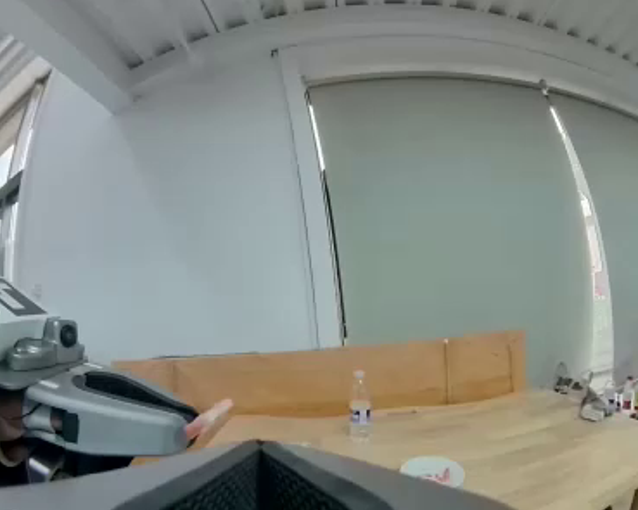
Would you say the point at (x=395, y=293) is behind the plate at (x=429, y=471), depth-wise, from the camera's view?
yes
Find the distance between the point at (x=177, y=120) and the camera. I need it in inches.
approx. 56.8 inches
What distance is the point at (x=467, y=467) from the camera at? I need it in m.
approx. 0.483 meters
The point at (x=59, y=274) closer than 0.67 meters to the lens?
no
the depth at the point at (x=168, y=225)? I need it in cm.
approx. 126.9 centimeters
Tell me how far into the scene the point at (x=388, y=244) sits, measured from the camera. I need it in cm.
approx. 135.3 centimeters
